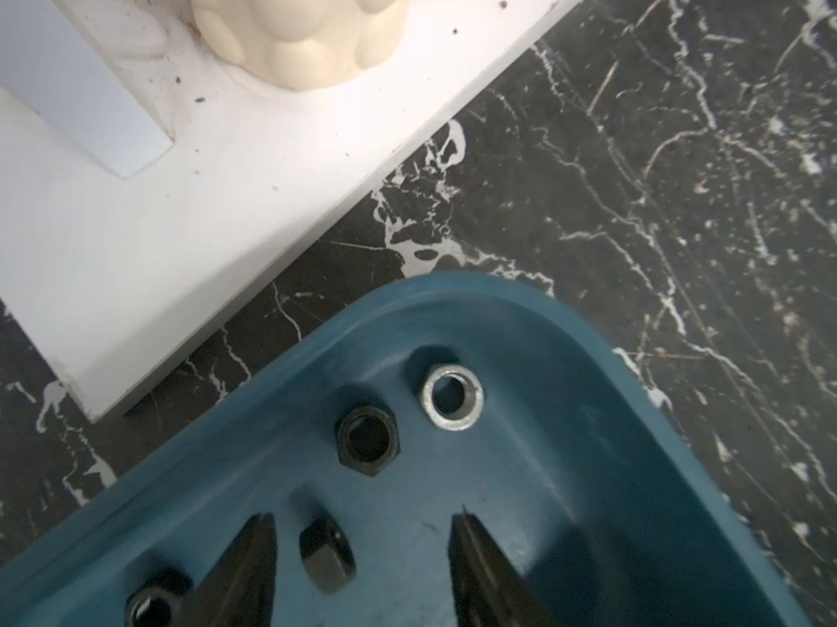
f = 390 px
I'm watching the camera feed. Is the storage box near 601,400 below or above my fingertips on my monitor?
In the picture, the storage box near 601,400 is above the fingertips.
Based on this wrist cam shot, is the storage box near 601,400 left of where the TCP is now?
no
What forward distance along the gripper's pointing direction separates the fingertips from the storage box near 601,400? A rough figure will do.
Something like 21 millimeters.
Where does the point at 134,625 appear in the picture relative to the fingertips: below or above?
The point at 134,625 appears below the fingertips in the picture.
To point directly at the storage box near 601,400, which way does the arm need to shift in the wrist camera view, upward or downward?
The answer is up.
